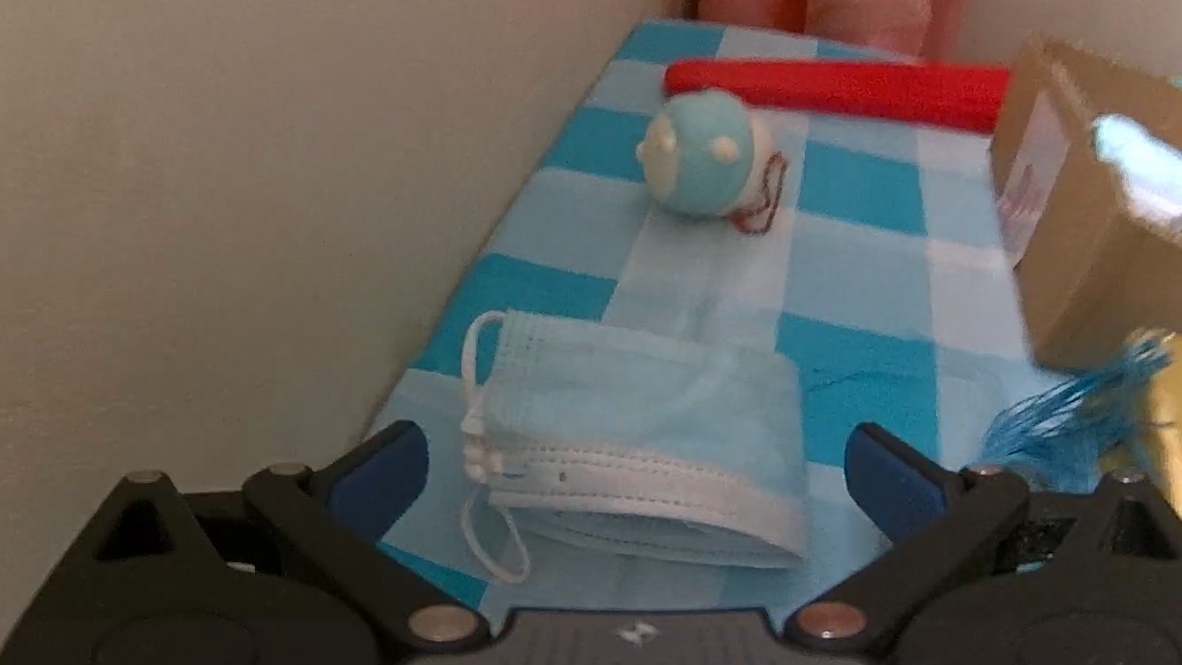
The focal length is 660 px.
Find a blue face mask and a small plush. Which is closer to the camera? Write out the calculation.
Blue face mask: pixel (607, 438), depth ~ 13.9 cm
Small plush: pixel (706, 155), depth ~ 22.2 cm
Compare the depths: 13.9 < 22.2
Closer: blue face mask
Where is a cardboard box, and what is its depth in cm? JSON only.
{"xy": [1124, 282], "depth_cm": 15.7}
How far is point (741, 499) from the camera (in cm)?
13.7
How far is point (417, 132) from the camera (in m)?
0.185
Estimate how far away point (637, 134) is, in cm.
29.8
